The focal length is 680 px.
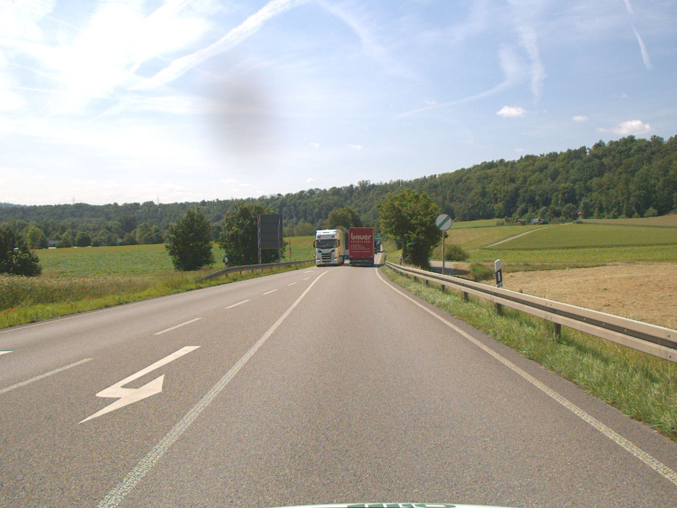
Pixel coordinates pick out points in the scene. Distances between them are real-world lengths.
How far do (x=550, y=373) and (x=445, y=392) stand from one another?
6.15ft

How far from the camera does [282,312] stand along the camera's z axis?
1707 centimetres

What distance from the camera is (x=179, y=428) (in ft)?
19.7

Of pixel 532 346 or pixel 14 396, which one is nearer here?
pixel 14 396

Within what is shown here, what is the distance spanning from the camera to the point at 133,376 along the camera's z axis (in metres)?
8.37

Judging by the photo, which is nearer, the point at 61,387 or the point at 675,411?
the point at 675,411

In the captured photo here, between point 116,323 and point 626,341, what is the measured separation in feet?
37.4

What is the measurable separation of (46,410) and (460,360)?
17.5ft

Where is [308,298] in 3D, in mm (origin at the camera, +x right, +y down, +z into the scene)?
(-957, 1379, 22125)

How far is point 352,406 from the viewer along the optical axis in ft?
21.9

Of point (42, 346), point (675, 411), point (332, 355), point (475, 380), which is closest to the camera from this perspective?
point (675, 411)

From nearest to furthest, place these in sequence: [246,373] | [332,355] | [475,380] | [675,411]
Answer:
[675,411], [475,380], [246,373], [332,355]

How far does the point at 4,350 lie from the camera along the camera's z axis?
11.4 m

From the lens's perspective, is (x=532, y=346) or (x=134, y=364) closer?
(x=134, y=364)

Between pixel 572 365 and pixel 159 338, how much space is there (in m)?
7.25

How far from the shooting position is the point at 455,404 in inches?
267

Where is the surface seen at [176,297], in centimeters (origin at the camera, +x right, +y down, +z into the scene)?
(-577, 149, 2463)

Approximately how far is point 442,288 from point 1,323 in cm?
1292

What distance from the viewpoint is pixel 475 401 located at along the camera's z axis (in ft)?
22.6

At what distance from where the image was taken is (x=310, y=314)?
16.5 meters

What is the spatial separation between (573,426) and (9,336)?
1145 centimetres

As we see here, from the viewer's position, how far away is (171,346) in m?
11.3

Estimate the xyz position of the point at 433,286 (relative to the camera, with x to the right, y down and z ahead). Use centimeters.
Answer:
(357, 118, 2575)
